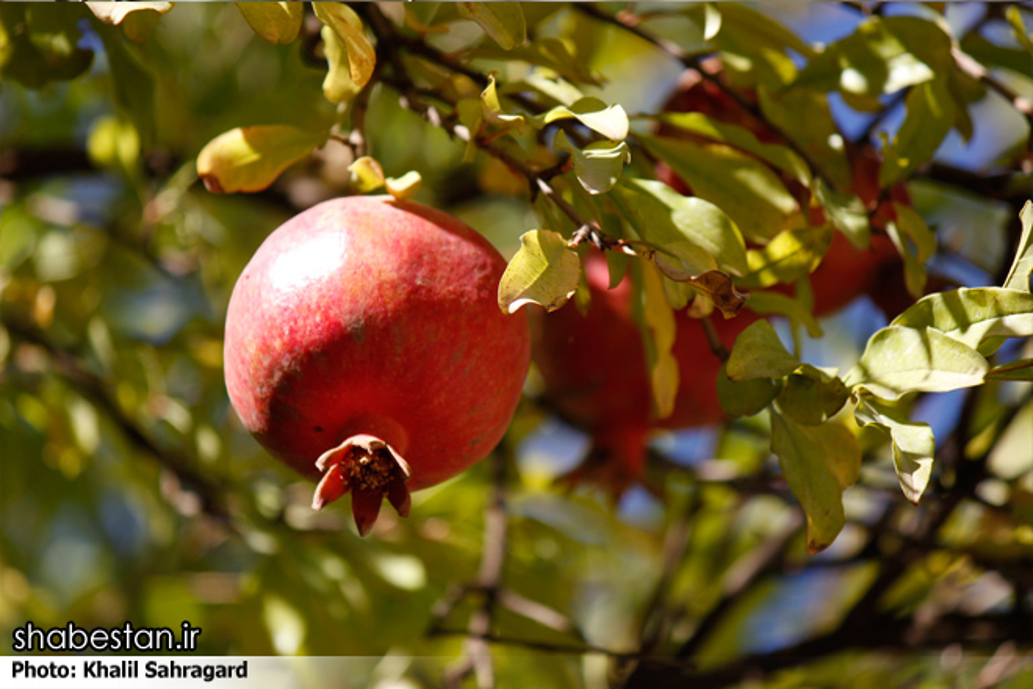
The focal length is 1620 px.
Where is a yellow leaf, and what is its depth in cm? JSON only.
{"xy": [661, 342], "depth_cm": 48.9}
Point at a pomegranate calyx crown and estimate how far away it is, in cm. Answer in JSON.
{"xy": [363, 478], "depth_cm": 43.0}
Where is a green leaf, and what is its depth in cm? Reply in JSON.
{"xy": [731, 183], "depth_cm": 50.4}
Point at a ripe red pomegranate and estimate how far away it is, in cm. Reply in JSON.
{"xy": [373, 351], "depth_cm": 41.9}
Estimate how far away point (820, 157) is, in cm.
52.6
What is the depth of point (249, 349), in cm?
43.0
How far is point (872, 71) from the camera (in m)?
0.519
